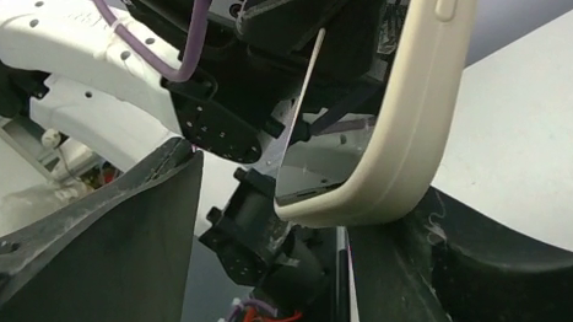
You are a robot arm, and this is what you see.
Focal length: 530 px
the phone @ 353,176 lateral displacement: right by 1.6 cm
